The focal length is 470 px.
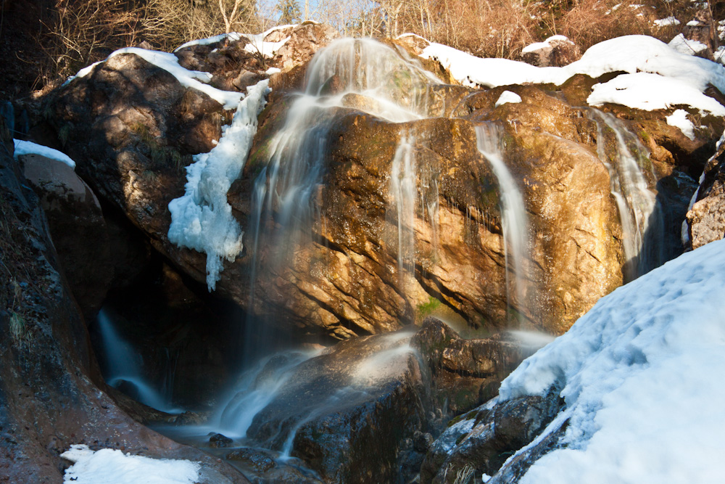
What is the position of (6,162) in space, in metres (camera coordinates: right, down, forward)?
(-3.75, -0.83, 4.97)

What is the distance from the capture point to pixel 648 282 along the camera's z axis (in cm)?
282

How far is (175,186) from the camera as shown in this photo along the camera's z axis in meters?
8.94

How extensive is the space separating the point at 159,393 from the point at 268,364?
2.41 meters

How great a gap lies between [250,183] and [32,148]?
3.29m

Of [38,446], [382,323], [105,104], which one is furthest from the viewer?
[105,104]

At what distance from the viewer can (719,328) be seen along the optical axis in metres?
2.01

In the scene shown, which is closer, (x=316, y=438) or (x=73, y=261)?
(x=316, y=438)

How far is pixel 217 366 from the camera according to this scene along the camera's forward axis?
8.91 m

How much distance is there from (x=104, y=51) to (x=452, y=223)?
13.0 metres

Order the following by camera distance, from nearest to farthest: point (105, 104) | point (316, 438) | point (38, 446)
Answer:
point (38, 446)
point (316, 438)
point (105, 104)

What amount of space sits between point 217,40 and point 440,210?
842cm

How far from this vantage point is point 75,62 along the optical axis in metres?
12.9

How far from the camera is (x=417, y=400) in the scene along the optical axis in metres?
5.52

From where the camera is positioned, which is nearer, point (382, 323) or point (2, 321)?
point (2, 321)

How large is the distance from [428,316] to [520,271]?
153 centimetres

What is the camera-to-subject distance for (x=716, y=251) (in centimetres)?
256

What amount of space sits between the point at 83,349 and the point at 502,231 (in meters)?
5.39

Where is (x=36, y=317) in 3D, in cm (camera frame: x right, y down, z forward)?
(-285, 66, 414)

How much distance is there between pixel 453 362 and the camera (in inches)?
229

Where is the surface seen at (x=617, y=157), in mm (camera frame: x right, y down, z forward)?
(4168, -1375, 7730)

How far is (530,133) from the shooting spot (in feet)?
24.1

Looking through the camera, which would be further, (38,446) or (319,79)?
(319,79)
